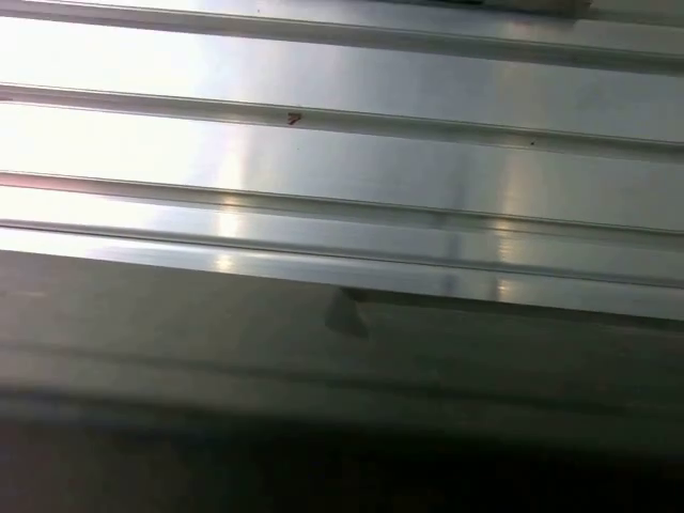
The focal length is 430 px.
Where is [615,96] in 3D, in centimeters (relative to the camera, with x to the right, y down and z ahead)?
(12.5, -7.6, 19.1)

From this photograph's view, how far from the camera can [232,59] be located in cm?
19.3

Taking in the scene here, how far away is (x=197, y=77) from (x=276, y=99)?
0.038 metres

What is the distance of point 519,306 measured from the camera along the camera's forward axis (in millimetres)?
205

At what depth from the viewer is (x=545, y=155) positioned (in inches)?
7.74

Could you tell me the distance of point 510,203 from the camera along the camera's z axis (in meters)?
0.198

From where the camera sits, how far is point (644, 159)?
0.643 ft

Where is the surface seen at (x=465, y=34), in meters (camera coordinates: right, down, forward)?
(0.058, -0.105, 0.194)

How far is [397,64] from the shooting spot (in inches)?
7.61

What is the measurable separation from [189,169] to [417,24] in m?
0.124

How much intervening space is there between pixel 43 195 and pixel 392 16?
0.185 m

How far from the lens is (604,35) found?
0.629ft

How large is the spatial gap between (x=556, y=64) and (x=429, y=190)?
8.2 cm

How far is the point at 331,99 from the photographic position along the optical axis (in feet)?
0.635

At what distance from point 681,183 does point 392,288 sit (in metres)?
0.143

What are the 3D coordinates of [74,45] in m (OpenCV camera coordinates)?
(-0.121, -0.099, 0.190)

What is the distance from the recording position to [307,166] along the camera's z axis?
0.641 ft

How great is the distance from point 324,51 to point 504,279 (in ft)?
0.450
